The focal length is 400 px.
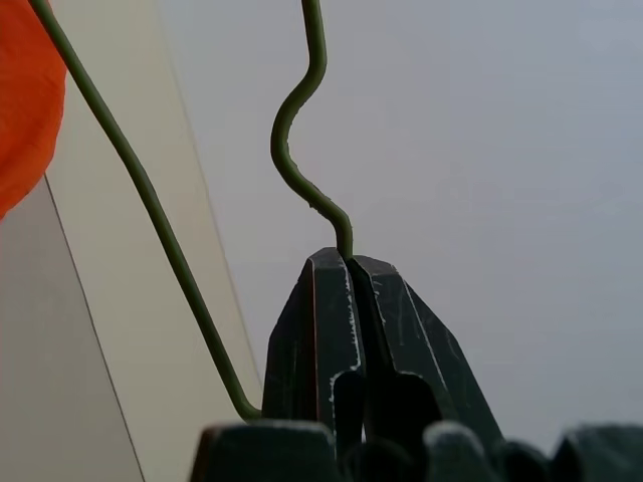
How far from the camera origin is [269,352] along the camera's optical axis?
67mm

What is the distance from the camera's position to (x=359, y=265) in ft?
0.256

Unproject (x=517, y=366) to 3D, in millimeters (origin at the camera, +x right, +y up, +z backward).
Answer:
(316, -198, -616)

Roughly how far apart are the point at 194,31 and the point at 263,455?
0.699 metres

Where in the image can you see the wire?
[280, 138]

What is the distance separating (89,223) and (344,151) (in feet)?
1.204

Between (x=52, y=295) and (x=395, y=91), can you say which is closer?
(x=52, y=295)

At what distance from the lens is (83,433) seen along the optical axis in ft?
1.018

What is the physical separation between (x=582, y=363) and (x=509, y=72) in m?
0.450

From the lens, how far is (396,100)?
0.584 meters

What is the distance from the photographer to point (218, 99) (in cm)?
63.7

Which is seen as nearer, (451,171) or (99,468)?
(99,468)

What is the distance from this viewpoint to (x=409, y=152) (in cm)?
59.2

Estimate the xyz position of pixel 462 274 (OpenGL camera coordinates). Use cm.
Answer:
(22.4, -5.3, -60.6)

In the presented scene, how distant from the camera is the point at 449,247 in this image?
60.4 centimetres

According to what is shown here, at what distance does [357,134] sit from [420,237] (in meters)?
0.185

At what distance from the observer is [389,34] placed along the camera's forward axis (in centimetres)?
57.1
